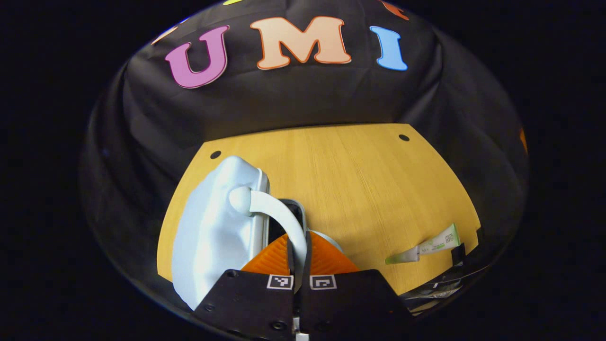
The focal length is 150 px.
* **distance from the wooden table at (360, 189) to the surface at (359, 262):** 23 cm
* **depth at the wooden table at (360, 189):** 41 cm
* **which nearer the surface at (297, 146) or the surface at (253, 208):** the surface at (253, 208)
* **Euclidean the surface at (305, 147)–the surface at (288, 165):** 12 cm
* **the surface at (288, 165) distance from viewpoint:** 51 cm
